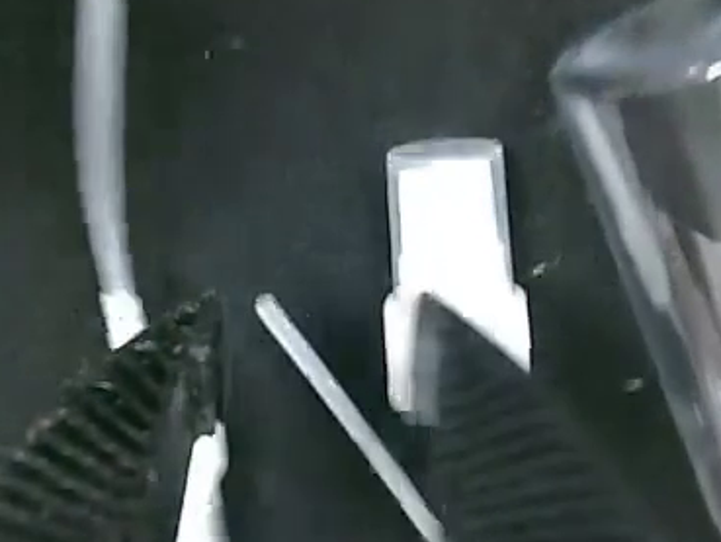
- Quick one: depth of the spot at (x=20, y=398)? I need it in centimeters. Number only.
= 16.2
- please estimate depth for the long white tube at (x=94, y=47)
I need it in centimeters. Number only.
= 13.9
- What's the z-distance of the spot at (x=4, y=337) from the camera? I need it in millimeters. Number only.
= 157
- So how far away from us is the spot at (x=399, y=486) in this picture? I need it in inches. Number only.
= 6.7
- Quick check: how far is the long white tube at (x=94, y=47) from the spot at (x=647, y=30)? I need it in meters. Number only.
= 0.084
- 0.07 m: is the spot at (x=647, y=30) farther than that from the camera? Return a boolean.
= True
